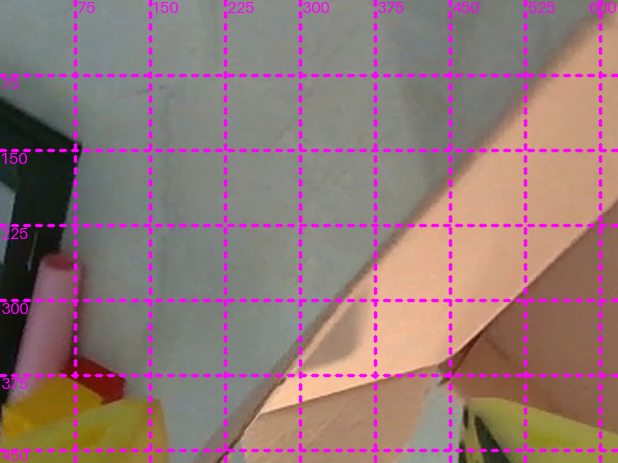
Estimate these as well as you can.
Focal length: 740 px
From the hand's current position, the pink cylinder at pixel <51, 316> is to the left.
